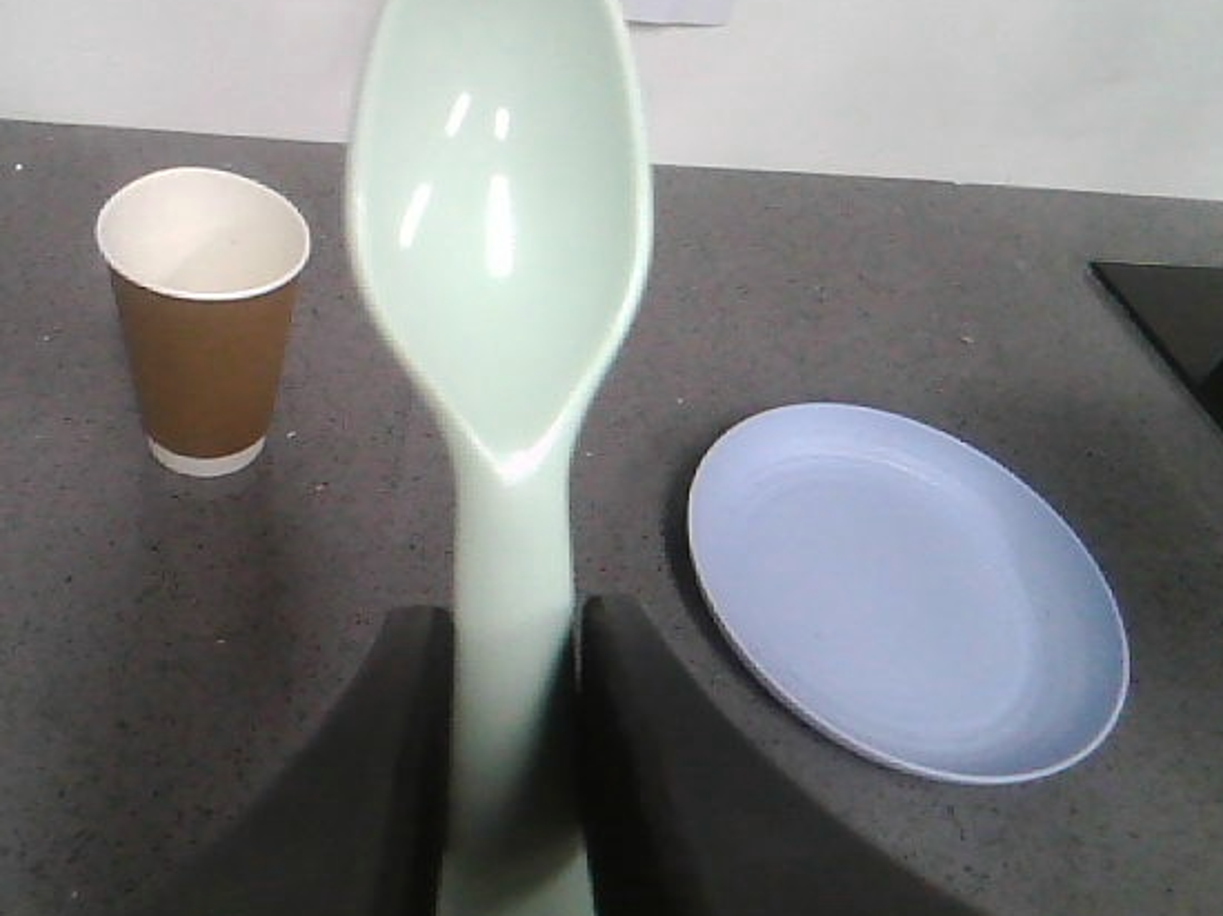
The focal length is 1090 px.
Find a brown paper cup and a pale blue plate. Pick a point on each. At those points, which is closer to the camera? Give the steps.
Brown paper cup: pixel (203, 319), depth ≈ 45.3 cm
Pale blue plate: pixel (906, 588), depth ≈ 56.9 cm
Compare the depths: 45.3 < 56.9
Closer to the camera: brown paper cup
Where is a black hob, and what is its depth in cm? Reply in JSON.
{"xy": [1186, 336], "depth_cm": 78.5}
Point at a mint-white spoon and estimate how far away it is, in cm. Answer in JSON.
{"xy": [503, 205], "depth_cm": 13.4}
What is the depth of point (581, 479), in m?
0.583
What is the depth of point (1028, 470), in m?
0.662
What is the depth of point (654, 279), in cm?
72.6
